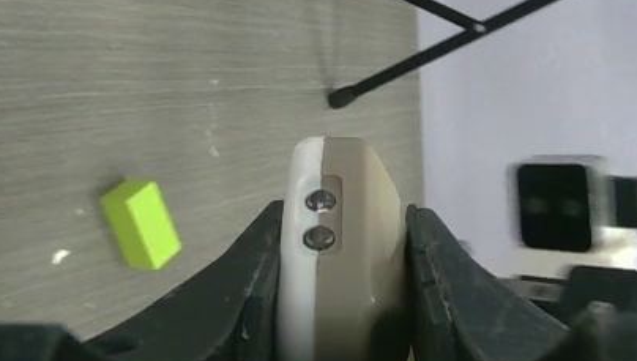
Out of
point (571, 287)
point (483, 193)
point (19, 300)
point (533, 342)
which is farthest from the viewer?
point (483, 193)

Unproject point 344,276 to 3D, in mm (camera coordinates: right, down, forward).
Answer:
(4, 14, 105)

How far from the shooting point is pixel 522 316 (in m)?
0.085

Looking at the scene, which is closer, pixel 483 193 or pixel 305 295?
pixel 305 295

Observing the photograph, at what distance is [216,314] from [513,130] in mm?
750

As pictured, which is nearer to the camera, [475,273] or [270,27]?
[475,273]

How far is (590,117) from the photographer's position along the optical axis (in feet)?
2.461

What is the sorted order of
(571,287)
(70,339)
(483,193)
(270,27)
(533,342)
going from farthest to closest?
(483,193) → (270,27) → (571,287) → (533,342) → (70,339)

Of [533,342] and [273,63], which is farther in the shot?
[273,63]

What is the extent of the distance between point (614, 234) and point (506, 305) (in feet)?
0.765

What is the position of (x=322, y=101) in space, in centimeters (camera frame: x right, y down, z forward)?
(0.5, -7.4, 63.1)

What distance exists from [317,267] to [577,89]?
719 millimetres

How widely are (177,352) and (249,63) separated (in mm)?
479

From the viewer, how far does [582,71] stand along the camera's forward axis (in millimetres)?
746

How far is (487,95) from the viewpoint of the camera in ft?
2.628

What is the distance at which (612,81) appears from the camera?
0.734 metres

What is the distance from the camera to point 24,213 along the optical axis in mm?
376

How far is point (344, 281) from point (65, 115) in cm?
33.1

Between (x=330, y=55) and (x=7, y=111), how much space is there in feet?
1.103

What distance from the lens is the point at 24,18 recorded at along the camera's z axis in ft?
1.216

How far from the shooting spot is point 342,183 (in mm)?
117

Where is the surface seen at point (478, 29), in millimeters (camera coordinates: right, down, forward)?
(134, -126, 554)

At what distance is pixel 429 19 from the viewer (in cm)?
81.2
